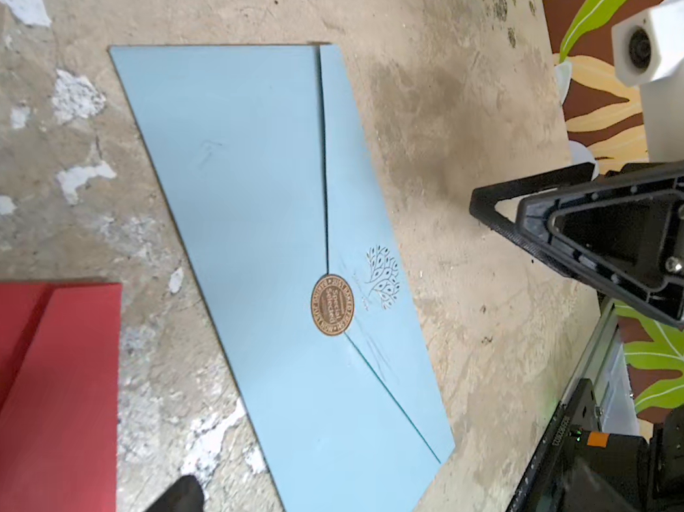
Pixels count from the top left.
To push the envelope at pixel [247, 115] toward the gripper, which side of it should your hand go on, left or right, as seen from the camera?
left
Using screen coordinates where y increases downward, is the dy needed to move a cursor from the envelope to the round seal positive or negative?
positive
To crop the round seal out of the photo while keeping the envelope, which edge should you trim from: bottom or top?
bottom
